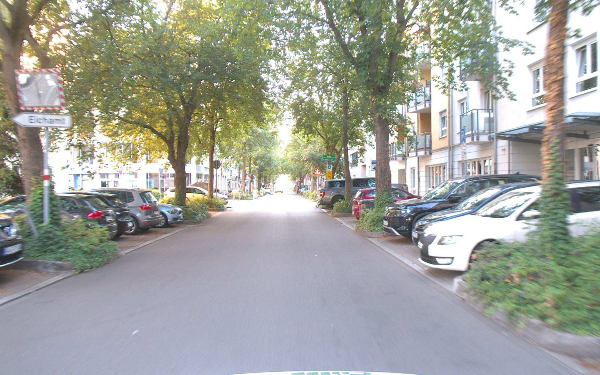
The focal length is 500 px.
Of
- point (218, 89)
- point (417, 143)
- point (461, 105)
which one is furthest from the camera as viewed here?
point (417, 143)

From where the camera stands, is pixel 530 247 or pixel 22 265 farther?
pixel 22 265

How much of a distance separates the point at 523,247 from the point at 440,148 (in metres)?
23.6

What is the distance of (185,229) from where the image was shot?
20.0m

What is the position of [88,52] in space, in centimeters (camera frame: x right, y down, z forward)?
(-566, -327, 1317)

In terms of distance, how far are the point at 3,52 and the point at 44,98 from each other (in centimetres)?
163

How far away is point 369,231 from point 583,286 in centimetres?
1040

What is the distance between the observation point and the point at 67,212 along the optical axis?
11764 millimetres

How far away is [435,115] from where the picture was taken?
31151mm

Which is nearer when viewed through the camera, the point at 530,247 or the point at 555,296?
the point at 555,296

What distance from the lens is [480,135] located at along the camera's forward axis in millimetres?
22136

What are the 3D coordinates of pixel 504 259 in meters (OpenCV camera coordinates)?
(2.71, 0.98, 6.86)

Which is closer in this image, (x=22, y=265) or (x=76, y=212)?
(x=22, y=265)

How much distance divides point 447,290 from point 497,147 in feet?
51.1

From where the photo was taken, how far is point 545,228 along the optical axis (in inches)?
245

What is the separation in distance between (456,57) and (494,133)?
44.8 feet

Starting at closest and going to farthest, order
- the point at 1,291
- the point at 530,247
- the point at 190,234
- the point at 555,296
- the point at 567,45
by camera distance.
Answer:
the point at 555,296 → the point at 567,45 → the point at 530,247 → the point at 1,291 → the point at 190,234

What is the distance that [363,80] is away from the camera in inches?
623

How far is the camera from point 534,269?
5.79m

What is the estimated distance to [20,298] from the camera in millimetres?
7495

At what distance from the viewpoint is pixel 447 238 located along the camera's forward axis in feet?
28.5

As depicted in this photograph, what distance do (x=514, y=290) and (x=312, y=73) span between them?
22.2 metres

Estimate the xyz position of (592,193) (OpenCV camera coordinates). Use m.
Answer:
(5.00, 0.16, 8.75)
